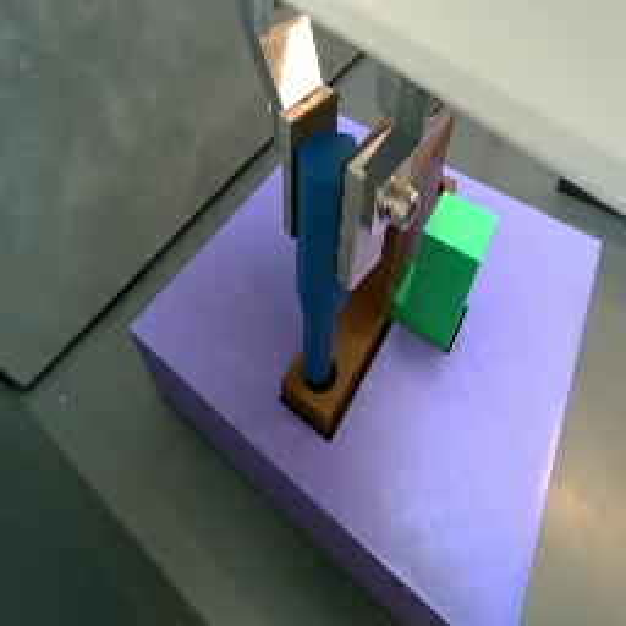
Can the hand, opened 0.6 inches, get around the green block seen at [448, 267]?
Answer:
no
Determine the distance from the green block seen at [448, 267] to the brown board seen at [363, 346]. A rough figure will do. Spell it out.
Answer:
two inches
